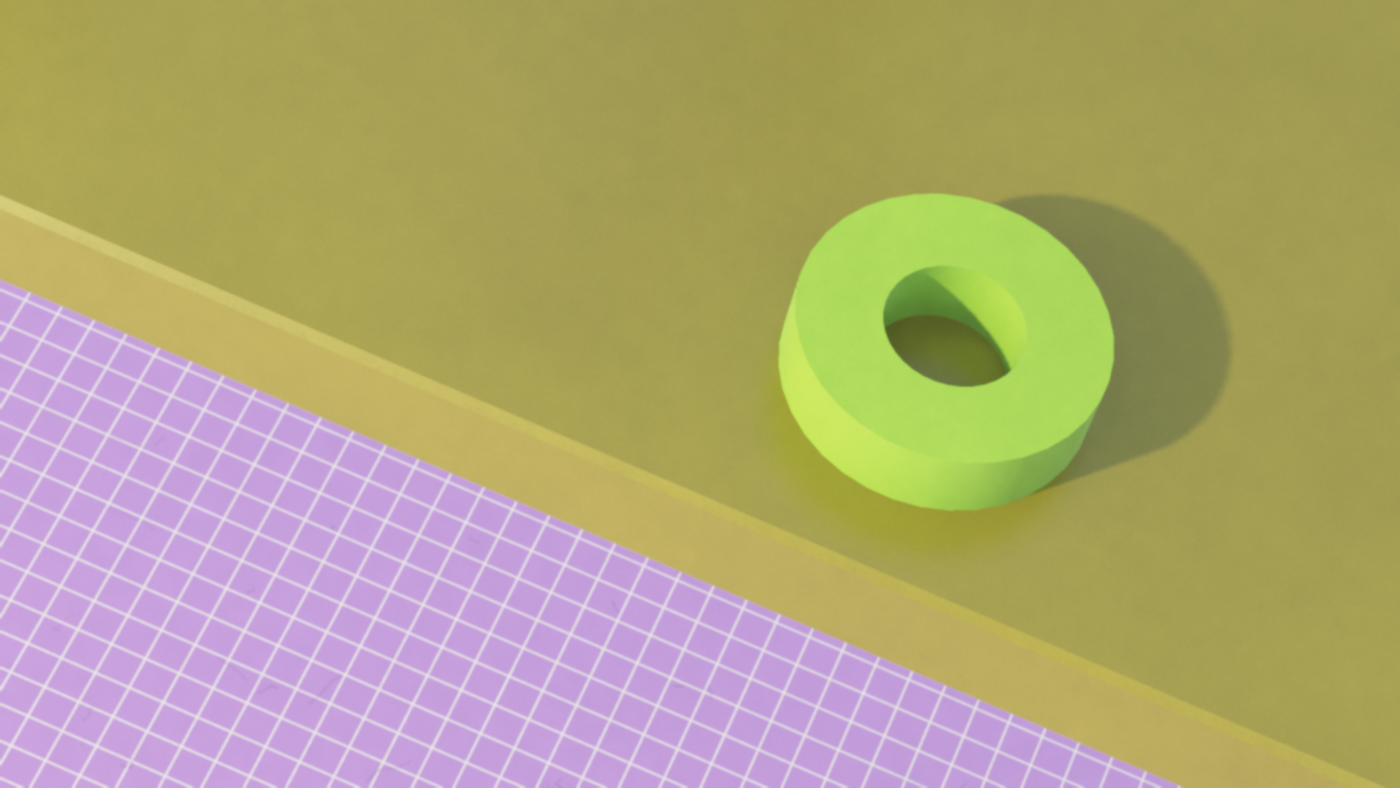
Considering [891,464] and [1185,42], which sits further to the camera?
[1185,42]

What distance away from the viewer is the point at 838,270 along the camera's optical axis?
3.183ft

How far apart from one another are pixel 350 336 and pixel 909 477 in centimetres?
12.4

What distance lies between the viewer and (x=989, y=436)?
952 millimetres

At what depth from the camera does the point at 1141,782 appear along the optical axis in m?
1.958

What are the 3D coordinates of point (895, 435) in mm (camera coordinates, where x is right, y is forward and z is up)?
(42, 948, -9)

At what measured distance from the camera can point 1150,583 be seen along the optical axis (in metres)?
0.961

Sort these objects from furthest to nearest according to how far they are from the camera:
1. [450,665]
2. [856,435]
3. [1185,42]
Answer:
[450,665] > [1185,42] > [856,435]

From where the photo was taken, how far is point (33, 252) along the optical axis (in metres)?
0.975

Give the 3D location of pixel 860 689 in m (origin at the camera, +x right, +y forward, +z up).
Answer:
(0.071, 1.960, -0.130)

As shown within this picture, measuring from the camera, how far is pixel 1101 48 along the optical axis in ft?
3.423

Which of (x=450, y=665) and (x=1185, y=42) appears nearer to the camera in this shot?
(x=1185, y=42)

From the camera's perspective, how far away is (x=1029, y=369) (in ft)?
3.163

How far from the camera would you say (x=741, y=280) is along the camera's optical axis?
38.90 inches

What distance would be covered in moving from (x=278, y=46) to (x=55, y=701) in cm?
92.8

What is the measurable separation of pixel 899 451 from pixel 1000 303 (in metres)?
0.050

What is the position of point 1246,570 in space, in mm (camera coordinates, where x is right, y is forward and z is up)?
(119, 968, -38)

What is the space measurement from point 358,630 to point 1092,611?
3.305 feet

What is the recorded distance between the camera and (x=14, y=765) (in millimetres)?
1869

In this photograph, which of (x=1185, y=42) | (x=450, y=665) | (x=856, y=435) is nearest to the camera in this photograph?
(x=856, y=435)

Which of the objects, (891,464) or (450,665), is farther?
(450,665)

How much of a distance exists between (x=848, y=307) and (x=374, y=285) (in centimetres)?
10.3
